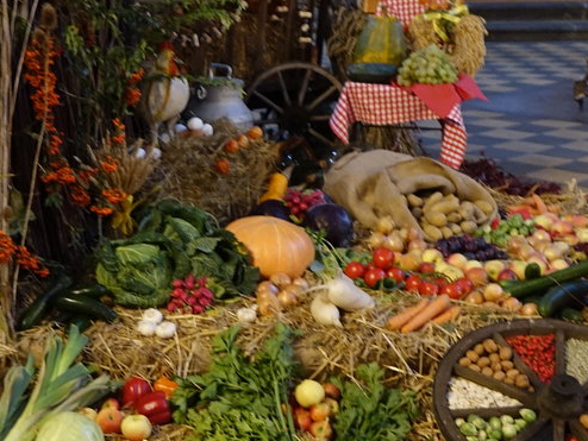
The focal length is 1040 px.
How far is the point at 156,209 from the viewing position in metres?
4.10

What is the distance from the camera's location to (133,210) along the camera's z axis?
418cm

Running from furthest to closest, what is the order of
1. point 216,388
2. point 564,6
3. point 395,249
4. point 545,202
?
point 564,6 → point 545,202 → point 395,249 → point 216,388

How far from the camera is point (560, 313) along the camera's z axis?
150 inches

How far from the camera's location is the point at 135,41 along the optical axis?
14.6 ft

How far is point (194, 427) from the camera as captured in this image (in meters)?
3.15

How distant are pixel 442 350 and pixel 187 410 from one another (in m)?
0.90

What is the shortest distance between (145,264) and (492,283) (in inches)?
52.5

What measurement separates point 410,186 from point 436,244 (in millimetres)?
399

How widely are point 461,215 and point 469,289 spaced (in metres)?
0.92

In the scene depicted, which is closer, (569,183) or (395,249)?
(395,249)

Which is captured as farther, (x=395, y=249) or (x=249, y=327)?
(x=395, y=249)

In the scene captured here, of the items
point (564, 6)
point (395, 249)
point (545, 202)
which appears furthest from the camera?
point (564, 6)

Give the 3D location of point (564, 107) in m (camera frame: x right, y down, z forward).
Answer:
(2.19, -0.91, 8.75)

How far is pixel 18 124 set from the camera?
3.53m

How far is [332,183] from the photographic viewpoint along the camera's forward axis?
499 centimetres

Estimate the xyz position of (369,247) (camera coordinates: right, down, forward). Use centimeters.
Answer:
(32, 12, 457)

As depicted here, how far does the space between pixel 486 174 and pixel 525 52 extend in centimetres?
713

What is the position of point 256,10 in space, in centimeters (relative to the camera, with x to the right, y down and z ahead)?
(-22, -122, 614)

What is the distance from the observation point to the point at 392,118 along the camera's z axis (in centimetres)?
557

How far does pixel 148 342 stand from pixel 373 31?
277 centimetres

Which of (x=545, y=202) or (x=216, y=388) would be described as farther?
(x=545, y=202)

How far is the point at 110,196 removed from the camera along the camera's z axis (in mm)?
3869
